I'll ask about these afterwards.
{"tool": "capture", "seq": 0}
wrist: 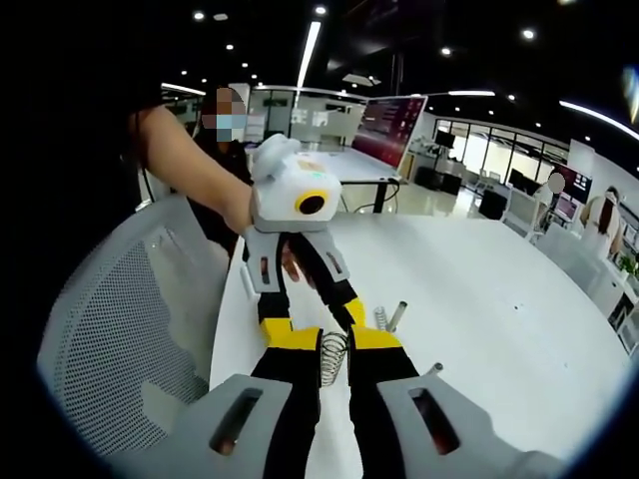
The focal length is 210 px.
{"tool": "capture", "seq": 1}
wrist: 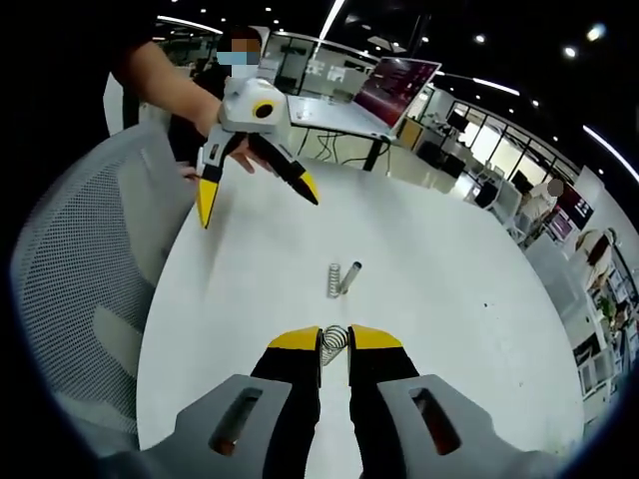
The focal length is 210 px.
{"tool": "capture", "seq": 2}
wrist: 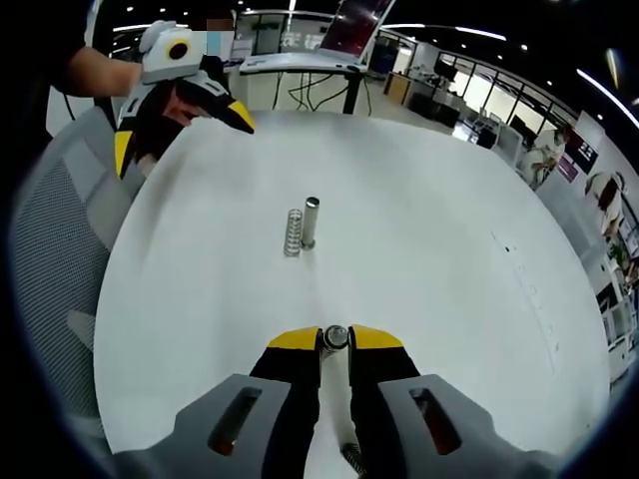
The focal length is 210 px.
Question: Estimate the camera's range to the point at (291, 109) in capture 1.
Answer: approximately 45.5 centimeters

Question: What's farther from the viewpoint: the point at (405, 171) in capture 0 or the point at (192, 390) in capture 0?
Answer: the point at (405, 171) in capture 0

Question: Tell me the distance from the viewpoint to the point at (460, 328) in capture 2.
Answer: approximately 17.1 centimeters

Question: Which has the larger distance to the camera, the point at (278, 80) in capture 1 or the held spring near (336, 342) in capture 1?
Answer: the point at (278, 80) in capture 1

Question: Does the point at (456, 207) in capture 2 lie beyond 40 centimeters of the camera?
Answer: no

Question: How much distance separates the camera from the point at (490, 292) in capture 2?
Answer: approximately 20.5 centimeters

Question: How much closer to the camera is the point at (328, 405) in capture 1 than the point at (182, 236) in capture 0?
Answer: 9.2 centimeters

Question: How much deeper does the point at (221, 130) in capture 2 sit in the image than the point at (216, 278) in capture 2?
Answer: approximately 19.9 centimeters

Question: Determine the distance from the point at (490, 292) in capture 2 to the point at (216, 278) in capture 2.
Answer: approximately 31.4 centimeters

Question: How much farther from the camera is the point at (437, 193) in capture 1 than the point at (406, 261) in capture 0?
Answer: 29.2 centimeters

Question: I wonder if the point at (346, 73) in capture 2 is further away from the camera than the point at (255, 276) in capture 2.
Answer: yes

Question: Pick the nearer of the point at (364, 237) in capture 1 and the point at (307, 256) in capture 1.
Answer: the point at (307, 256) in capture 1

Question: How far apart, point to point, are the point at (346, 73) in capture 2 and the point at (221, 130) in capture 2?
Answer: approximately 29.2 centimeters

